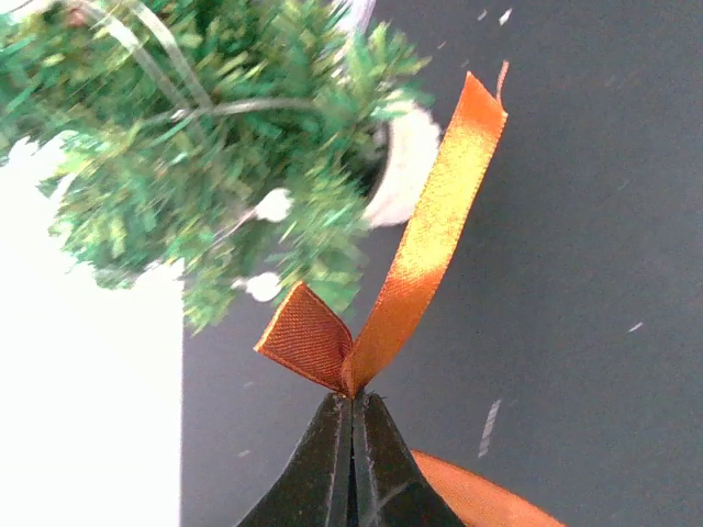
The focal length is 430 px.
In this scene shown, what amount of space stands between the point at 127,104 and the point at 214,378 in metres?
0.46

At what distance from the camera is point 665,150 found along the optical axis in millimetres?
221

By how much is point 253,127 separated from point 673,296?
0.728ft

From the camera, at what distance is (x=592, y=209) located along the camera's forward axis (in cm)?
24.6

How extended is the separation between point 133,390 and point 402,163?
519 mm

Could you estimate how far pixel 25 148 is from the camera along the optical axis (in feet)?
0.55

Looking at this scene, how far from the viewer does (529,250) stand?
10.67 inches

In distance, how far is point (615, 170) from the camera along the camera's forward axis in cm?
23.7

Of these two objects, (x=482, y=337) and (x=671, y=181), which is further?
(x=482, y=337)

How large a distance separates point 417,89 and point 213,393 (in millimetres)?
438

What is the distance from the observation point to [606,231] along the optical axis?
24.1cm

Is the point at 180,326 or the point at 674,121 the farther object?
the point at 180,326

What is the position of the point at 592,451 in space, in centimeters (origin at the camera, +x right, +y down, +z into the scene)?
(13.9, 10.7, 24.8)

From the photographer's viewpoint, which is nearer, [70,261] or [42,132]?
[42,132]

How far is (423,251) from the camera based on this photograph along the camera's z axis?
0.09 metres

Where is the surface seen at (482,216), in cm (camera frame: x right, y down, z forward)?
(8.8, -3.4, 29.3)

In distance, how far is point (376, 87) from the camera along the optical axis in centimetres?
18.6
